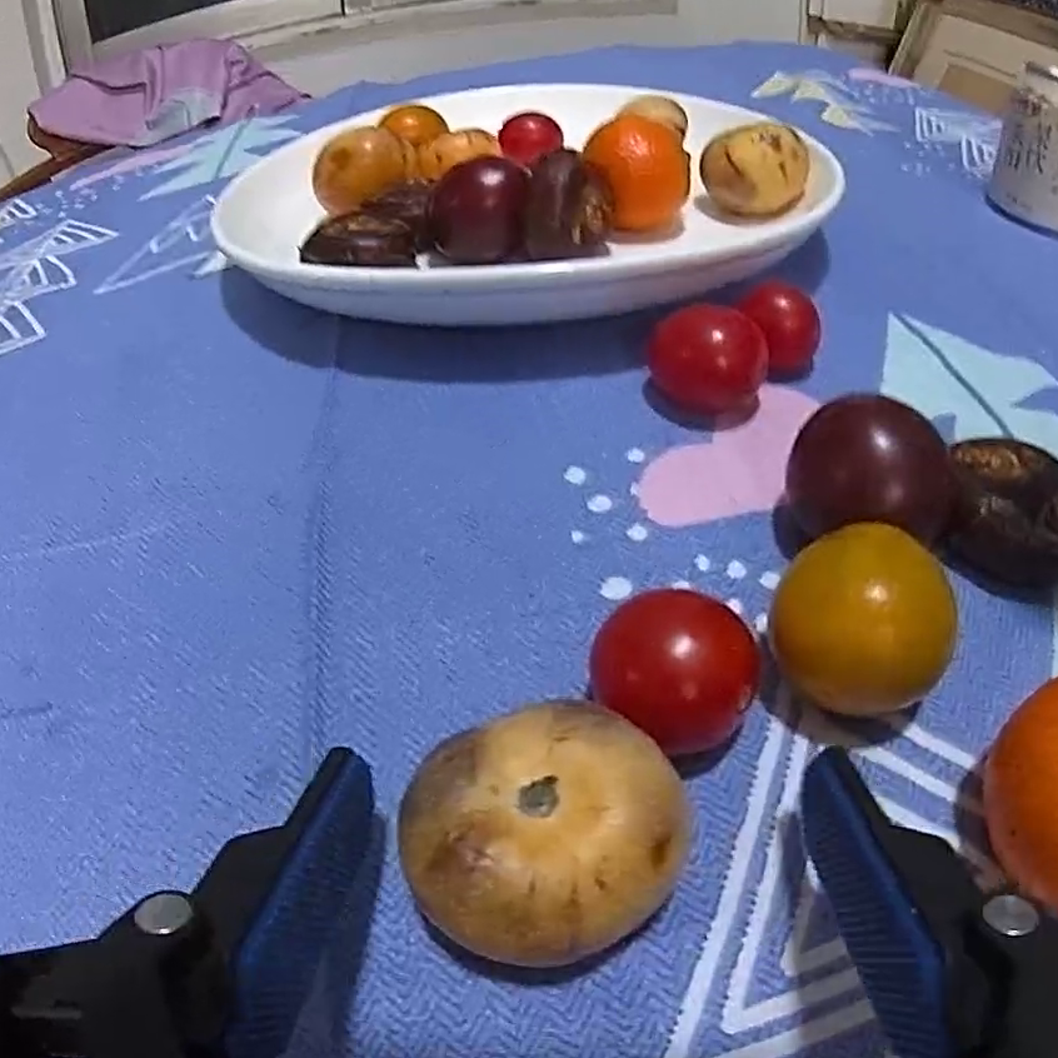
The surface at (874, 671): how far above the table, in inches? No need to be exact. About 1 inch
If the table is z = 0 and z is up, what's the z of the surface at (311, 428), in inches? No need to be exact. About 0 inches
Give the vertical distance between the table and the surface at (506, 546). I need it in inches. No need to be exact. About 0 inches
